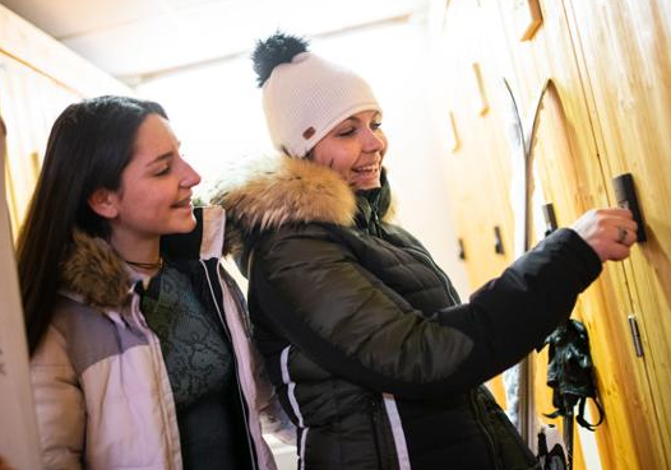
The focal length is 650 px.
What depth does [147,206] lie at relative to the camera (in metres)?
1.22

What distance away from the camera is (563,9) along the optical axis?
1411 mm

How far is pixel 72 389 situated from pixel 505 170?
1.74 metres

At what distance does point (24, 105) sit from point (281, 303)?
2.52 metres

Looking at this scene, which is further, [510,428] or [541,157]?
[541,157]

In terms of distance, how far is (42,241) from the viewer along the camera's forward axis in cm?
117

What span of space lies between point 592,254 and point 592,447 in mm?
1311

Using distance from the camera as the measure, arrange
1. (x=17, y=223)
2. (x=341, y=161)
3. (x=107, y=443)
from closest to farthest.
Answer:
1. (x=107, y=443)
2. (x=341, y=161)
3. (x=17, y=223)

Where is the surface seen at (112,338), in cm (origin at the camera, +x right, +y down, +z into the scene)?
(-39, 18, 113)

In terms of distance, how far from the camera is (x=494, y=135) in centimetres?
251

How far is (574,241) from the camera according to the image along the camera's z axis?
937 mm

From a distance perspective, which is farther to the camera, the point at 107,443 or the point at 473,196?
the point at 473,196

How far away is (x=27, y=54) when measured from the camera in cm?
308

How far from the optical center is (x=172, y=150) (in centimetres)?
128

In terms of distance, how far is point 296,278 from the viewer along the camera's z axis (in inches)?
41.7

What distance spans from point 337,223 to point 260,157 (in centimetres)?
24

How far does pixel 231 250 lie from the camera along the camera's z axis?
1279 mm

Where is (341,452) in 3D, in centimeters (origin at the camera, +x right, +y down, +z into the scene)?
(1, 36, 109)

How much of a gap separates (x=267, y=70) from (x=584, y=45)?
2.28ft

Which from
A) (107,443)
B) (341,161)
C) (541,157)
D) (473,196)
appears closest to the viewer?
(107,443)

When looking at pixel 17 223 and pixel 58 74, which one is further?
pixel 58 74

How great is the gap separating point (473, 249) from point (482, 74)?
141 cm

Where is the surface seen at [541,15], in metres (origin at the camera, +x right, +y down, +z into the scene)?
(0.50, -0.54, 1.59)
